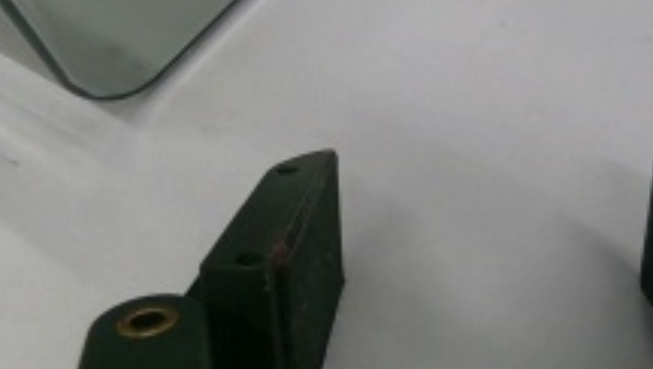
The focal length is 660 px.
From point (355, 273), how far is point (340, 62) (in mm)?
45

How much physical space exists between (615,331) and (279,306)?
0.061 meters

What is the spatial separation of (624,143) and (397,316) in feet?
0.173

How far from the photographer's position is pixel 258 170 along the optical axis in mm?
121

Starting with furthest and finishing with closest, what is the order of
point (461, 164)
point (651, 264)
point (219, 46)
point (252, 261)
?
point (219, 46) → point (461, 164) → point (651, 264) → point (252, 261)

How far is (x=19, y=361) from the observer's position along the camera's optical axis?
10.9 cm

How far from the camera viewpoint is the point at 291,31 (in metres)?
0.137

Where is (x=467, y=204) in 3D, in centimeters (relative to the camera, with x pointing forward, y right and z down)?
(11.2, 2.5, 0.3)

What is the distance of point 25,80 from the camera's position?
5.44 inches

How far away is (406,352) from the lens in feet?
0.332

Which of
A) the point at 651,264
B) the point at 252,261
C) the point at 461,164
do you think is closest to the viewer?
the point at 252,261

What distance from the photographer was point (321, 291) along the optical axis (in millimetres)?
85

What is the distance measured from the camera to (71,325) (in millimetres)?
111

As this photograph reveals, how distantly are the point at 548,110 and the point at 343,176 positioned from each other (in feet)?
0.134

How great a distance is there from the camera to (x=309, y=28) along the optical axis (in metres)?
0.137

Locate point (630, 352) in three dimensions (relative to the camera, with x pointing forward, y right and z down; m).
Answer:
(0.096, 0.047, 0.026)

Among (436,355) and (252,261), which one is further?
(436,355)

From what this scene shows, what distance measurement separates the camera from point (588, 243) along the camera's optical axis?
10.6 centimetres

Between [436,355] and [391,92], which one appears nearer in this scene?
[436,355]

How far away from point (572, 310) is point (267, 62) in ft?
0.245

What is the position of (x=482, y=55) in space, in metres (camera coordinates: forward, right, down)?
(0.128, 0.031, -0.026)

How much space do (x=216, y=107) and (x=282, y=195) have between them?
0.177ft

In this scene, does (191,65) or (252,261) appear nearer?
(252,261)
